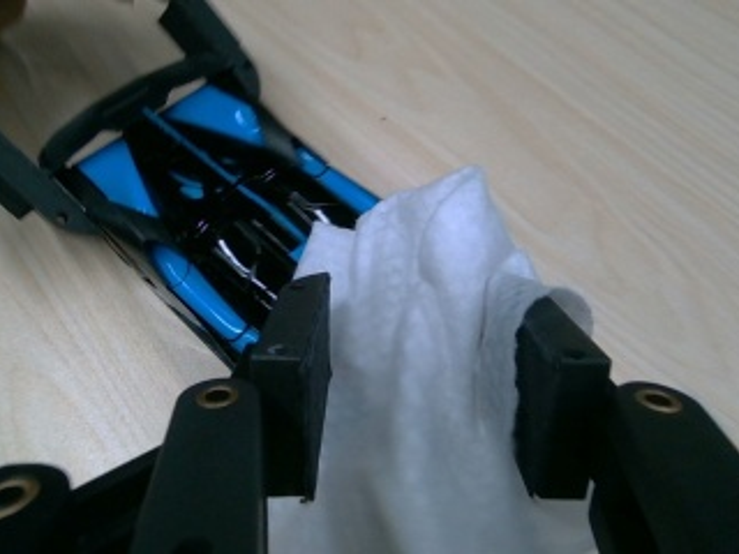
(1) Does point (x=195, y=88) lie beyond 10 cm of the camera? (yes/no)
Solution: yes
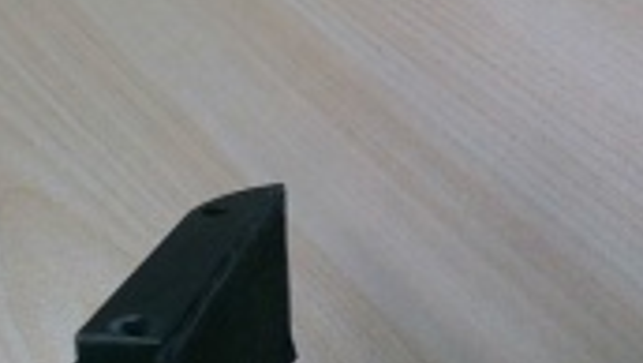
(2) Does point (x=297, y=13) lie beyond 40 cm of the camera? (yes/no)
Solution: no
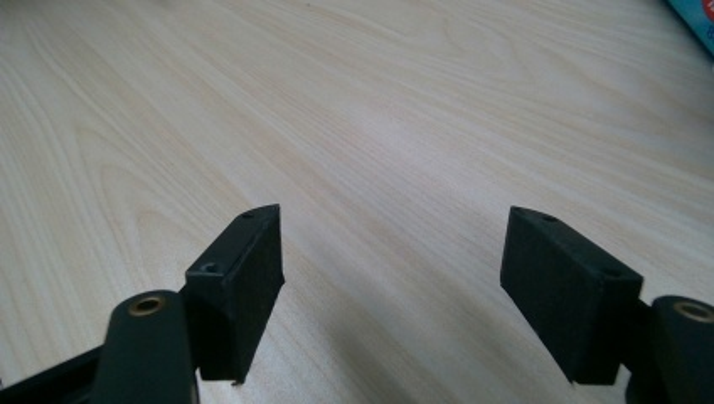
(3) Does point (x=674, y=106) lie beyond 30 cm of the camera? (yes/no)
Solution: no
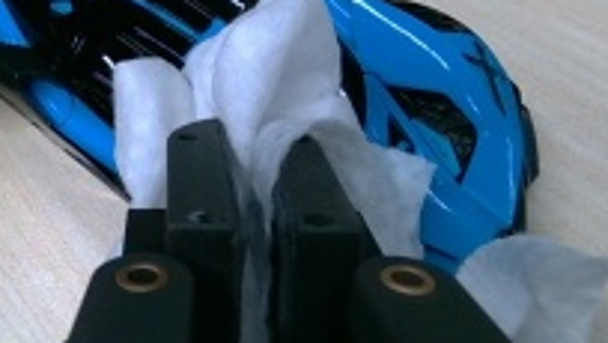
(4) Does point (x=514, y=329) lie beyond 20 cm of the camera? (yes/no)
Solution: no
